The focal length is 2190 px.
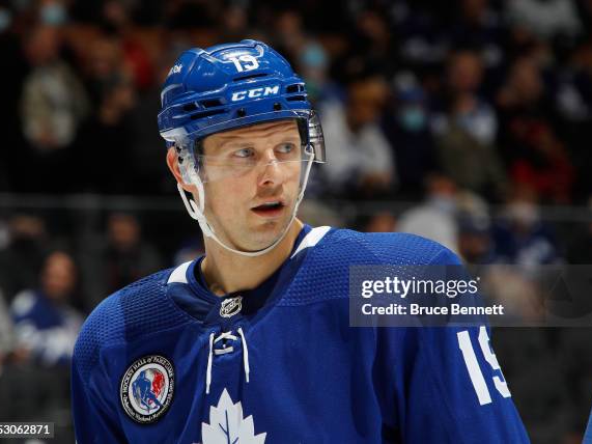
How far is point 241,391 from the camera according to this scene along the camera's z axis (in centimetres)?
396

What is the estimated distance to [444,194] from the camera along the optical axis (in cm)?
1346

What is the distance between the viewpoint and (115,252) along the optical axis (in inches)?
431

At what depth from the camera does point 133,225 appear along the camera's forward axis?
37.3ft

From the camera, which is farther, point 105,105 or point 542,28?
point 542,28

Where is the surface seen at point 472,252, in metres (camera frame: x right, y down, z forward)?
(0.89, 0.15, 11.02)

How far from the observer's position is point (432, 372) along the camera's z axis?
3717 mm

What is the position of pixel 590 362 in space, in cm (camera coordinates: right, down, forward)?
(98, 47, 730)

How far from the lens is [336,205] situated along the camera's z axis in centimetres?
1145

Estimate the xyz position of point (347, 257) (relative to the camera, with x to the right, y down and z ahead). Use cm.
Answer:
(10, 7, 403)

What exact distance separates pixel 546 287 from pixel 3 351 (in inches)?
269

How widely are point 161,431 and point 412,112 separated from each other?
11928mm

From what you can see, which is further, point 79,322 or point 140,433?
point 79,322

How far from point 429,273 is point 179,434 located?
60cm

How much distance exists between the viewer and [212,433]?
397 centimetres

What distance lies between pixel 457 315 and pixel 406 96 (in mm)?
12378

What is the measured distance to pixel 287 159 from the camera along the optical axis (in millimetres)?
4082

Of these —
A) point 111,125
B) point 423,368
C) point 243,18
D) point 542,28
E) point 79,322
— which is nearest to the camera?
point 423,368

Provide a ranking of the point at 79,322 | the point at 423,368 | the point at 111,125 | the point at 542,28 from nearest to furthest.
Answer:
the point at 423,368 < the point at 79,322 < the point at 111,125 < the point at 542,28

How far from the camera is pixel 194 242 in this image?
1127 centimetres

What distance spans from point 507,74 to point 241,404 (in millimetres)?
14191

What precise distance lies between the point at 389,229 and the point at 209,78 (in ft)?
24.5

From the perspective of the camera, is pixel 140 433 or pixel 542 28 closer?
pixel 140 433
